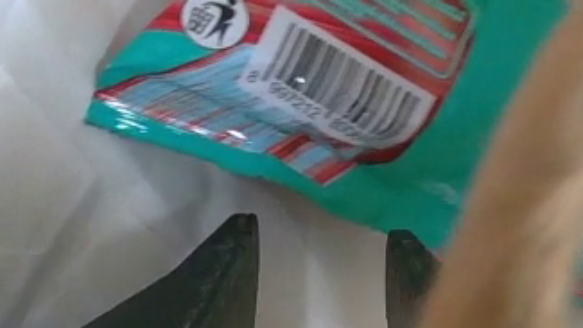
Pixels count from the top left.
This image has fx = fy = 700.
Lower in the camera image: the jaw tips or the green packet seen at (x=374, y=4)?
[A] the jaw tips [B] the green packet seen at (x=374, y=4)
A
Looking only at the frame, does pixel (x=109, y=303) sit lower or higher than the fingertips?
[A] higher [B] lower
B
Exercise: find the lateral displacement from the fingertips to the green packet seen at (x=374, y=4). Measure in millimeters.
right: 10 mm
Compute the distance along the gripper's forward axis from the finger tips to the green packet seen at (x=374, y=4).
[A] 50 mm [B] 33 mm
B
